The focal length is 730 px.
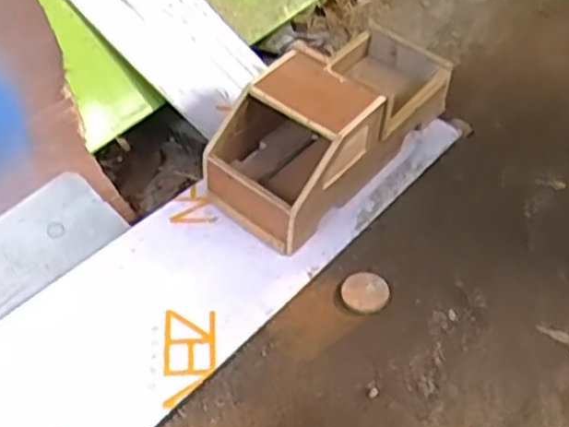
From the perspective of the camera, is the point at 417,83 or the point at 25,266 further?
the point at 417,83

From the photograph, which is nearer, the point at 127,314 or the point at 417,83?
the point at 127,314

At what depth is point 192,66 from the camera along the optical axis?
1133 millimetres

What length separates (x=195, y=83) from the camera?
3.700 ft

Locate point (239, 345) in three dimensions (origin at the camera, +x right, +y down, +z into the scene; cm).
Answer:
(-5.6, 16.5, 91.0)

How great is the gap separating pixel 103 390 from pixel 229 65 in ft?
1.809

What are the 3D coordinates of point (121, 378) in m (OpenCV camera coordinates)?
(-0.193, 0.195, 0.864)

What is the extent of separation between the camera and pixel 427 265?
0.986 m

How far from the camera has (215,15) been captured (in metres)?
1.173

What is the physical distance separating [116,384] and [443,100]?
0.666m

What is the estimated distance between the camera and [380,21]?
4.573ft

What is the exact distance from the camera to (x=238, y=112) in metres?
1.005

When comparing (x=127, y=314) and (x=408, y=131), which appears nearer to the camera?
(x=127, y=314)

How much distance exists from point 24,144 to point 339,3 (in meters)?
0.714

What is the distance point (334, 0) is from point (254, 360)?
0.823 metres

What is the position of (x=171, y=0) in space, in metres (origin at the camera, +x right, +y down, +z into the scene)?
(-0.176, -0.334, 1.145)

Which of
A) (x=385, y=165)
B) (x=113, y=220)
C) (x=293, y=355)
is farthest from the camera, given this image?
(x=385, y=165)

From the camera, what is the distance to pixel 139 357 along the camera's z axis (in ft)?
2.878

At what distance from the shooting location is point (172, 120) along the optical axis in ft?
3.934

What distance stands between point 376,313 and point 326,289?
0.251 ft

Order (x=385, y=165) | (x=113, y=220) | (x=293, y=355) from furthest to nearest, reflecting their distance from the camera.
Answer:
(x=385, y=165)
(x=113, y=220)
(x=293, y=355)

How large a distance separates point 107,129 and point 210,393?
43.3 cm

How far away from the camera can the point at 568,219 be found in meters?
1.029
